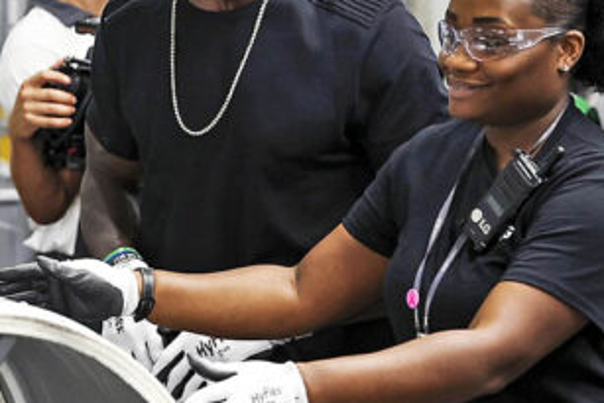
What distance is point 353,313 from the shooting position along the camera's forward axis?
2.25 m

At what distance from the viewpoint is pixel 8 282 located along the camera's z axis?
209cm

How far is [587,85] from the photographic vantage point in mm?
2071

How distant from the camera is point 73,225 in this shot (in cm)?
359

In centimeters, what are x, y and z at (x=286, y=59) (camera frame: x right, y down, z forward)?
(-2, -20, 241)

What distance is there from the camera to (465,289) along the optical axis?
1.93 m

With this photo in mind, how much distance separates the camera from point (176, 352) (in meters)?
2.40

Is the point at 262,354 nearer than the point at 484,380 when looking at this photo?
No

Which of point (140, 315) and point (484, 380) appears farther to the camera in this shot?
point (140, 315)

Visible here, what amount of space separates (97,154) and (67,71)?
760 millimetres

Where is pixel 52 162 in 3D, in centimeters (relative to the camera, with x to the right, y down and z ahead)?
(-50, -8, 351)

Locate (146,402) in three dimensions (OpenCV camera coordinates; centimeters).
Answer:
(-15, 19, 165)

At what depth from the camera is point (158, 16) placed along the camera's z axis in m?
2.54

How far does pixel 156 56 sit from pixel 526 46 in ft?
2.39

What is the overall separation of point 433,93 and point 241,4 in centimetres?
31

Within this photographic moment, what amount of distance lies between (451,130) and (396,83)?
0.94 feet

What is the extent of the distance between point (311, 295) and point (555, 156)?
43 cm

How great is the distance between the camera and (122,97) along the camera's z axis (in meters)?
2.58

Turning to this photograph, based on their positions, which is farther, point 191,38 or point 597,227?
point 191,38

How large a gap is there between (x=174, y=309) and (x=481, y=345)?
53 centimetres

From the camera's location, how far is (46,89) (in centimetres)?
335
